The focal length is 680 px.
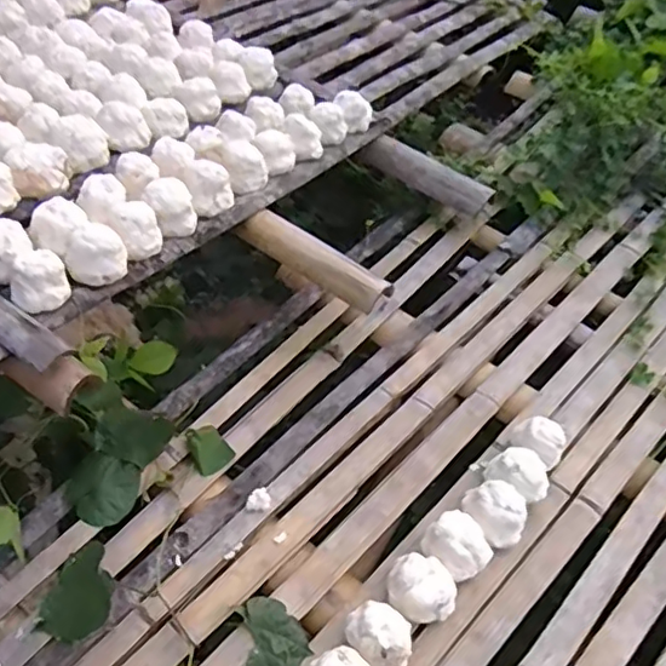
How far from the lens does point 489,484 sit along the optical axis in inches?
33.49

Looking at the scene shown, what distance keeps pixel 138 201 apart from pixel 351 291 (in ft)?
1.017

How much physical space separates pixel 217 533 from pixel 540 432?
0.437m

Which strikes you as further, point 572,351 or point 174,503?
point 572,351

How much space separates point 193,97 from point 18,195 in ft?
1.228

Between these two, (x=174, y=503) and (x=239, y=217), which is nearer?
(x=174, y=503)

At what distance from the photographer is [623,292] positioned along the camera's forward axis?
118.5 centimetres

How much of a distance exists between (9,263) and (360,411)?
500 mm

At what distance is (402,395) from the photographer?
3.282ft

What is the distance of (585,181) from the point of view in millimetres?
1298

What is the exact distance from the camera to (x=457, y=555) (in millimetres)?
793

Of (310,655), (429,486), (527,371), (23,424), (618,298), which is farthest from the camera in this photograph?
(618,298)

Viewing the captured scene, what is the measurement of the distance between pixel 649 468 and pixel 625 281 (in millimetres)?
364

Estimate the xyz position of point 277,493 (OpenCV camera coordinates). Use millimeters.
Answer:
(-72, 206, 857)

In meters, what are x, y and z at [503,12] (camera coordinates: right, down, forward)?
(0.394, -0.755, 1.740)

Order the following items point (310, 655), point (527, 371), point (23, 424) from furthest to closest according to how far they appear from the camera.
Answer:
point (527, 371)
point (23, 424)
point (310, 655)

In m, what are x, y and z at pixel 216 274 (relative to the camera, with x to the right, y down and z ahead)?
(-0.339, -0.165, 1.947)

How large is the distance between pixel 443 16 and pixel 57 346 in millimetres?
1319

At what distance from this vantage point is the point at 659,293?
1192 mm

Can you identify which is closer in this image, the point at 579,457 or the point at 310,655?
the point at 310,655

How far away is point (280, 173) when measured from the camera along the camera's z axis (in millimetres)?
1046

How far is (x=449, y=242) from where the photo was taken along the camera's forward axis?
4.034ft

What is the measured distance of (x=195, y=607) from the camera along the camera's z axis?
0.746 m
